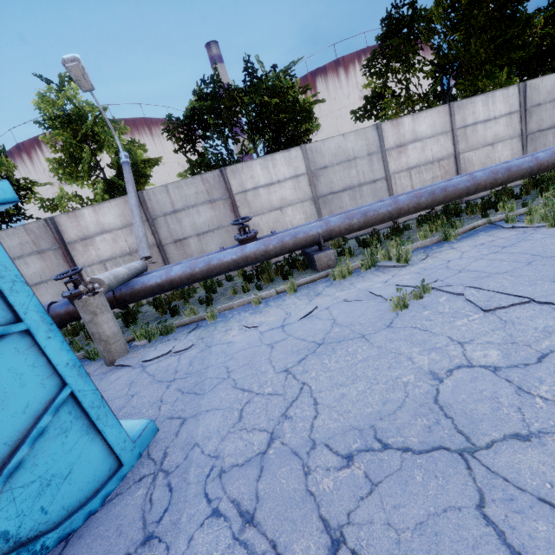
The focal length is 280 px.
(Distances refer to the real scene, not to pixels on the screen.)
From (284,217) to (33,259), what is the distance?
8480mm

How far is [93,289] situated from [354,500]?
571 cm

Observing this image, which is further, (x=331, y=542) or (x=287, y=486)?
(x=287, y=486)

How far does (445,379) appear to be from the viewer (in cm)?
272

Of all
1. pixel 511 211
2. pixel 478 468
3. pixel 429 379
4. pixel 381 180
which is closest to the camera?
pixel 478 468

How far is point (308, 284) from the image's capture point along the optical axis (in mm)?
6922

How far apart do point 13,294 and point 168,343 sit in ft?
12.5

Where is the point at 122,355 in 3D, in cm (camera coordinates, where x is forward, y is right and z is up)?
(555, -310, -157)

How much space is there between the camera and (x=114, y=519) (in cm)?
230

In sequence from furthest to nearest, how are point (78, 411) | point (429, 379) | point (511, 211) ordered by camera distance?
1. point (511, 211)
2. point (429, 379)
3. point (78, 411)

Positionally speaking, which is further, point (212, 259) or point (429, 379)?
point (212, 259)

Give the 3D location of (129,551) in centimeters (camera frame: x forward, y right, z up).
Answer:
(203, -108, -200)

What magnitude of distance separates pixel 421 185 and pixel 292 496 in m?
11.5

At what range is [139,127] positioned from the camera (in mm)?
66750

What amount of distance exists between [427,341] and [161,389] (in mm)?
3704

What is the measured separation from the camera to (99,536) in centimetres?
220

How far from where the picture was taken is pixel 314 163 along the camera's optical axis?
9.94 m

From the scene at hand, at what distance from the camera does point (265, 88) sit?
12.1m

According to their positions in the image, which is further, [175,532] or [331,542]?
[175,532]

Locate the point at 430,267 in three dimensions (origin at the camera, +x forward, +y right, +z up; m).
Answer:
(5.63, 3.10, 0.20)

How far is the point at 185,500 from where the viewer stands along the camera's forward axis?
2283mm

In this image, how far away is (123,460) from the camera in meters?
2.72

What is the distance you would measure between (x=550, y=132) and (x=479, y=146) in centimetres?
304
